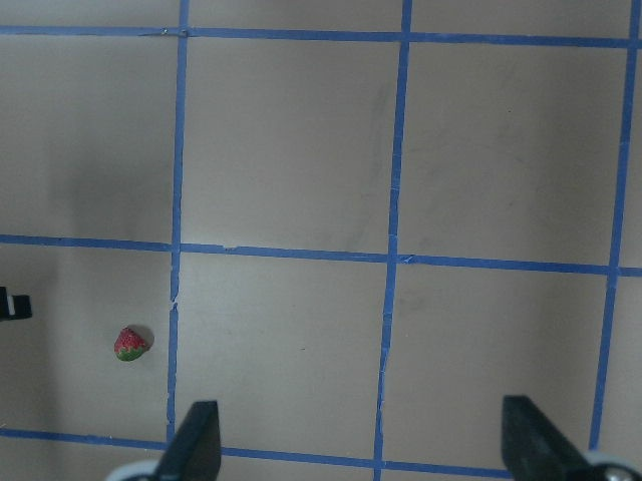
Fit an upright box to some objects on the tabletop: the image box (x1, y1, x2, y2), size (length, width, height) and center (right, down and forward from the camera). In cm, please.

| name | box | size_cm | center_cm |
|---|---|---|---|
| red strawberry | [114, 328, 149, 362] | [3.2, 2.9, 2.7] | [-21.3, 11.6, 52.9] |

